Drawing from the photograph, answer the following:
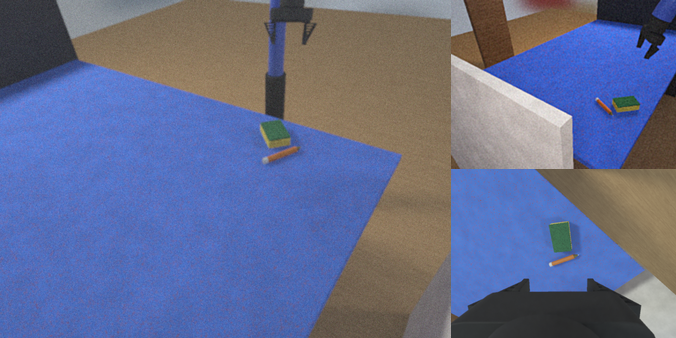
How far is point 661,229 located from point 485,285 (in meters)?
1.537

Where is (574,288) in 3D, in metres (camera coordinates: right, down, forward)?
(0.053, 0.175, 0.516)

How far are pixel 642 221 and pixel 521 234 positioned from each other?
3.750 ft

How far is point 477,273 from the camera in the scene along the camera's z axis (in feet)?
1.797

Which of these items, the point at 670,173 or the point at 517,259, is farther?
the point at 670,173

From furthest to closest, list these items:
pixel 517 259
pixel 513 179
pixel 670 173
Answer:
pixel 670 173, pixel 517 259, pixel 513 179

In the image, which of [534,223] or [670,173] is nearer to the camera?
[534,223]

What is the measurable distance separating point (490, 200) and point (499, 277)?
36.5cm

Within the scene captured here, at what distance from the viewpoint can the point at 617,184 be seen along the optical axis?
3.020 ft

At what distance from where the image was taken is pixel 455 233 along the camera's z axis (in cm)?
46.2

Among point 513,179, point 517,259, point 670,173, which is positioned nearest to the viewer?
point 513,179

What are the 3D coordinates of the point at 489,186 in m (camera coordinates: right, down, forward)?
(-0.261, -0.234, 0.369)

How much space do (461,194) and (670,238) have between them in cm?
161.0

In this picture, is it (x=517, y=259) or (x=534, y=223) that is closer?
(x=534, y=223)

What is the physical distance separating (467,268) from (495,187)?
0.434 metres

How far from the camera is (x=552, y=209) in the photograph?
376mm

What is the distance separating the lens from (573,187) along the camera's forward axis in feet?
3.173

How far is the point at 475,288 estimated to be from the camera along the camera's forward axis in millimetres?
596

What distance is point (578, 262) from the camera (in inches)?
17.83

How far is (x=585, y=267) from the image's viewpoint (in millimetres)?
460

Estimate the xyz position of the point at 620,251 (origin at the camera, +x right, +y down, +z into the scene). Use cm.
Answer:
(22.7, -0.8, 41.1)

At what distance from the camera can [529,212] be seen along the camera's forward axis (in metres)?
0.390

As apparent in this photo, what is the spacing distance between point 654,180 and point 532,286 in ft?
4.176
